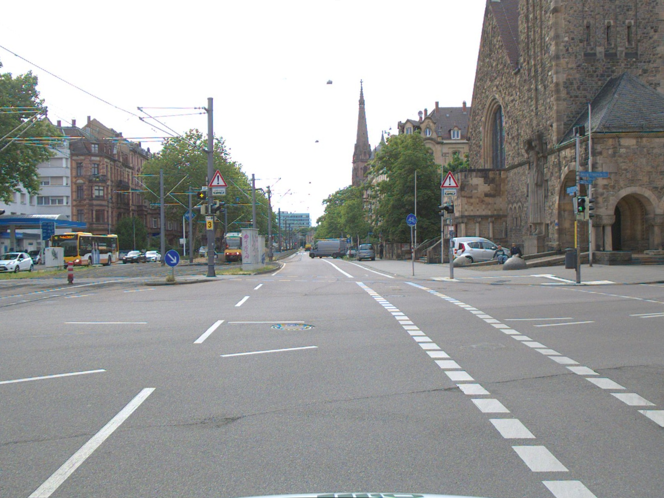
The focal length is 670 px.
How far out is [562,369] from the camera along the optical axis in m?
7.93

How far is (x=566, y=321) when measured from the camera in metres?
12.7

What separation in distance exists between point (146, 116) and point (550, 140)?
83.9ft

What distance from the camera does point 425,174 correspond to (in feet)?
216

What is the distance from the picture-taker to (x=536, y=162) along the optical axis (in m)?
44.2

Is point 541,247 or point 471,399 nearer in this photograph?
point 471,399

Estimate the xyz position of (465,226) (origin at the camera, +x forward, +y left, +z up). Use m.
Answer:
(52.02, -10.40, 1.64)

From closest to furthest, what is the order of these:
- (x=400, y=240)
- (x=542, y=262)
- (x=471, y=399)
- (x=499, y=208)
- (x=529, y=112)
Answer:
(x=471, y=399), (x=542, y=262), (x=529, y=112), (x=499, y=208), (x=400, y=240)

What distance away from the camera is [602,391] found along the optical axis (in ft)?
22.1

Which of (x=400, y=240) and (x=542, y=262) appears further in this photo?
(x=400, y=240)

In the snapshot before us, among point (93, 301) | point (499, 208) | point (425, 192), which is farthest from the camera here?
point (425, 192)

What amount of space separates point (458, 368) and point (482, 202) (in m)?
45.1

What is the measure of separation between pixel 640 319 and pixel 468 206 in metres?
39.3

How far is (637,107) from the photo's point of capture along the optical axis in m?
37.5

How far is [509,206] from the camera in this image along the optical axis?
168 feet

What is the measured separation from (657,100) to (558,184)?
702cm

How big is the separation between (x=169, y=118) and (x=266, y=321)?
19.8m

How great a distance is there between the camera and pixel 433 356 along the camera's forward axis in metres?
8.91

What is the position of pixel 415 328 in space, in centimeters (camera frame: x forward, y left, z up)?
(1181, -147, -132)

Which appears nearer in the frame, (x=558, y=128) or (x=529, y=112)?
(x=558, y=128)

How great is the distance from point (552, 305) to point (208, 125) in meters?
18.8

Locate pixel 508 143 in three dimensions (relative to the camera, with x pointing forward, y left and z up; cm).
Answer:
(5077, -1343, 765)

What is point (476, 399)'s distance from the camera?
6432mm
